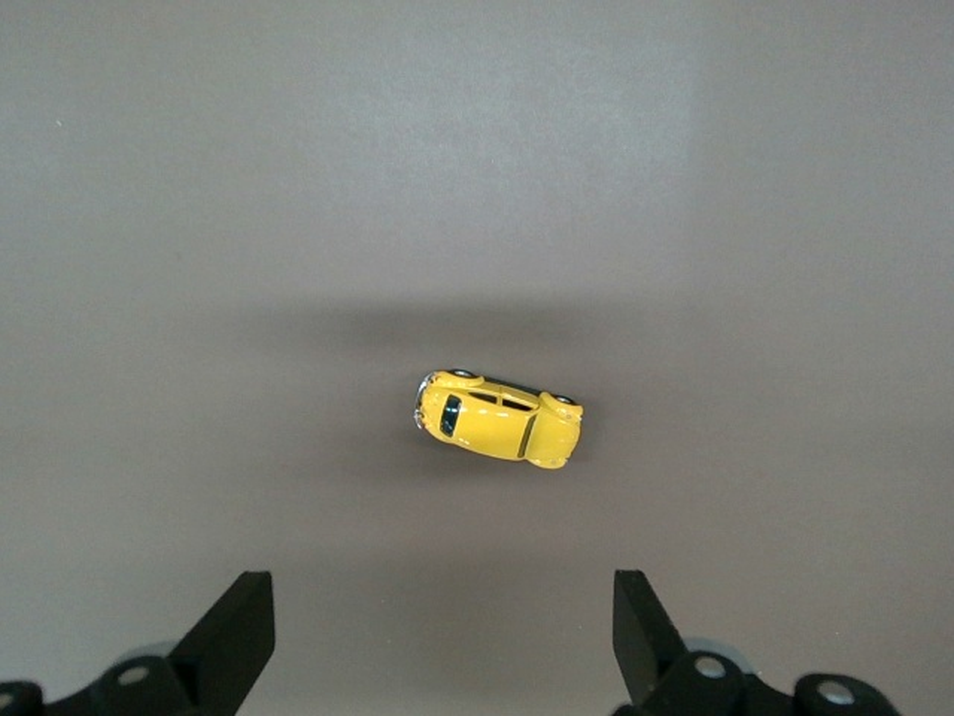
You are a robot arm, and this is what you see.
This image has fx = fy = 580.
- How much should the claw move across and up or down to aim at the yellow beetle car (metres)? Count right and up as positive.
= +0.014, +0.013
